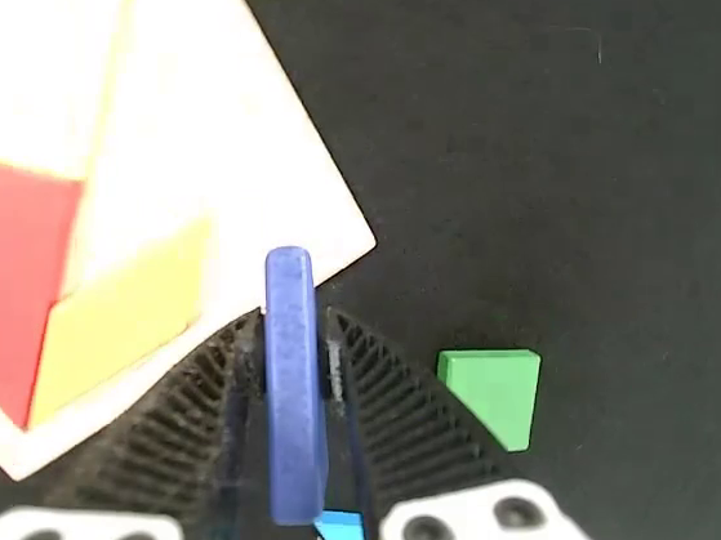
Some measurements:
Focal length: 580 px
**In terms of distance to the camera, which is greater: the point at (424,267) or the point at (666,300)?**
The point at (666,300).

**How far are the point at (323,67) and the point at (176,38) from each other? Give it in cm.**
About 4.2 cm.

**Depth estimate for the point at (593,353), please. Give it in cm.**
About 22.9 cm.

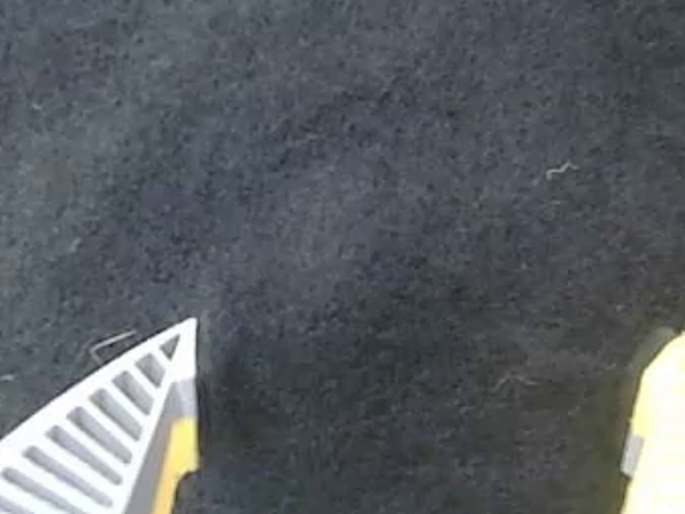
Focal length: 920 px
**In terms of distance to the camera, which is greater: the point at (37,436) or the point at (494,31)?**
The point at (494,31).

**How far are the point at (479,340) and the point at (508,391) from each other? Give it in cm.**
About 0.8 cm.

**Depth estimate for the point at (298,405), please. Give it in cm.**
About 12.9 cm.

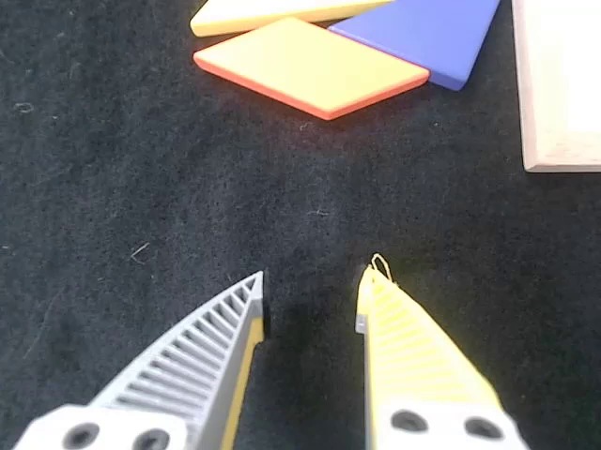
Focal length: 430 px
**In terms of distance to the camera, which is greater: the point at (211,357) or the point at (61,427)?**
The point at (211,357).

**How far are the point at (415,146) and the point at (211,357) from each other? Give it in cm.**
About 9.0 cm.

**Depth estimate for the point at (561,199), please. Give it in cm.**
About 13.2 cm.

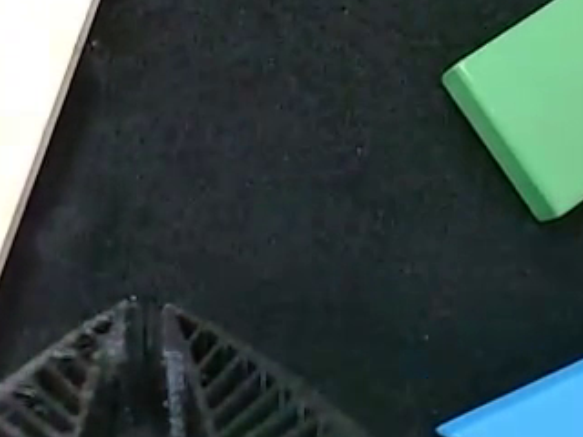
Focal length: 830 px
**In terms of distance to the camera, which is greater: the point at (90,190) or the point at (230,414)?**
The point at (90,190).

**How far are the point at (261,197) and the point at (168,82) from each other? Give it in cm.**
About 2.9 cm.

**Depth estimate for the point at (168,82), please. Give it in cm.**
About 16.0 cm.

